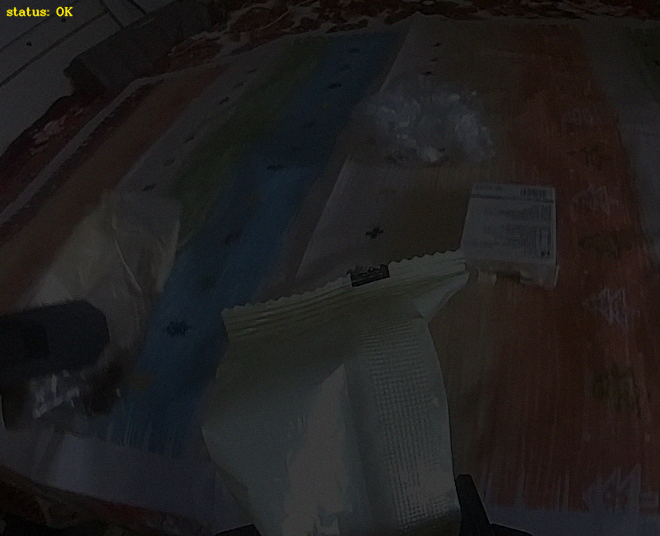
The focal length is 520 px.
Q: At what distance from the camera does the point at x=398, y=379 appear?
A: approximately 99 mm
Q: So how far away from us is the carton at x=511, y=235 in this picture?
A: approximately 369 mm
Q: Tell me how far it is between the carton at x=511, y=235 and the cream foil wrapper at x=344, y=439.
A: approximately 307 mm
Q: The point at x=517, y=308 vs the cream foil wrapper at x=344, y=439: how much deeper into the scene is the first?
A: approximately 246 mm
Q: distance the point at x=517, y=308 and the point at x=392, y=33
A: approximately 678 mm
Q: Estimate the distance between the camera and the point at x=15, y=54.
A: approximately 1144 mm
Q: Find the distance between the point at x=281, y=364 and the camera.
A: approximately 102 mm
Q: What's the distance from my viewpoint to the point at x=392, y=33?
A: approximately 854 mm
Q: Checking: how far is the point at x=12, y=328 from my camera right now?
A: approximately 114 mm
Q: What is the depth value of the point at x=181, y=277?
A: approximately 484 mm
